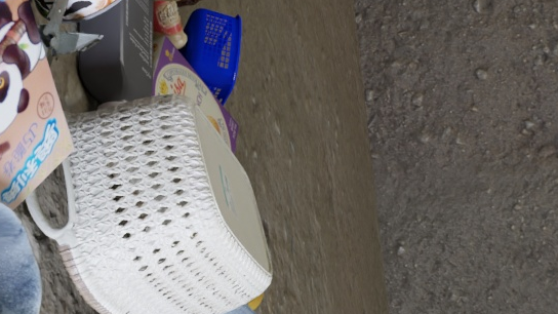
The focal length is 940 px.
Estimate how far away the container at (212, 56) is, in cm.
109.6
